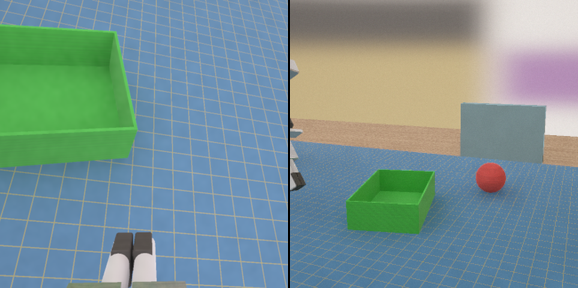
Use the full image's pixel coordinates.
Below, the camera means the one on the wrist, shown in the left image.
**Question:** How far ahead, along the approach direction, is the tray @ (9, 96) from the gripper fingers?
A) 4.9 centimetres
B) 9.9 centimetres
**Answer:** B) 9.9 centimetres

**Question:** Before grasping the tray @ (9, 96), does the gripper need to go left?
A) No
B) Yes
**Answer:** B) Yes

